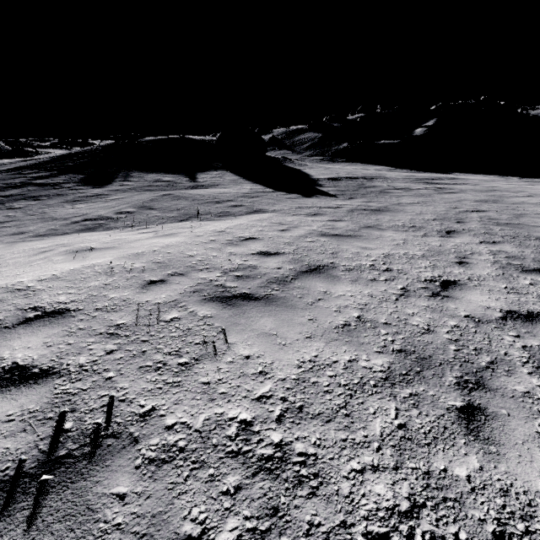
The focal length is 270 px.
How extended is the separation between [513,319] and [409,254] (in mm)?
2558

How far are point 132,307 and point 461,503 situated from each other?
366 centimetres

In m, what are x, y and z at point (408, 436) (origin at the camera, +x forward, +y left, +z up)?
(2.08, -1.07, -1.29)

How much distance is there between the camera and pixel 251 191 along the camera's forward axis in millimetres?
15000

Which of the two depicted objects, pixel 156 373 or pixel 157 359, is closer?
pixel 156 373

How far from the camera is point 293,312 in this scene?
366cm

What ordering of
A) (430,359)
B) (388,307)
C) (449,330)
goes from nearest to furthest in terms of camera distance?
(430,359) < (449,330) < (388,307)

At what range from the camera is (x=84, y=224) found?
952cm

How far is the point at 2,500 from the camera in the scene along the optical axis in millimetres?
1550

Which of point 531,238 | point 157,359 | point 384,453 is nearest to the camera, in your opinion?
point 384,453

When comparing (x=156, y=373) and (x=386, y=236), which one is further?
(x=386, y=236)

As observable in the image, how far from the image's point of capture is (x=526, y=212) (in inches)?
388

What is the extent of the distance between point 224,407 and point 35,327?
2.45m

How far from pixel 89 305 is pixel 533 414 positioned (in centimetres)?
485

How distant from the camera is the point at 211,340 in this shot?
9.91 feet

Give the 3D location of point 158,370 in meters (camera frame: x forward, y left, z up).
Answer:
(2.55, 1.06, -0.95)

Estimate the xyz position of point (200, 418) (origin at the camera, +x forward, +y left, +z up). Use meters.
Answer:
(2.11, 0.54, -1.16)

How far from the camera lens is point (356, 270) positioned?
5.08 meters

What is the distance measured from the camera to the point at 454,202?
11766 millimetres

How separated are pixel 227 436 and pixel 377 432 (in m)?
1.16

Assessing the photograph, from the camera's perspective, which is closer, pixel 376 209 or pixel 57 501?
pixel 57 501

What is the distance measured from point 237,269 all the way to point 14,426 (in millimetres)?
3351

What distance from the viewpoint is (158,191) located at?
47.2ft
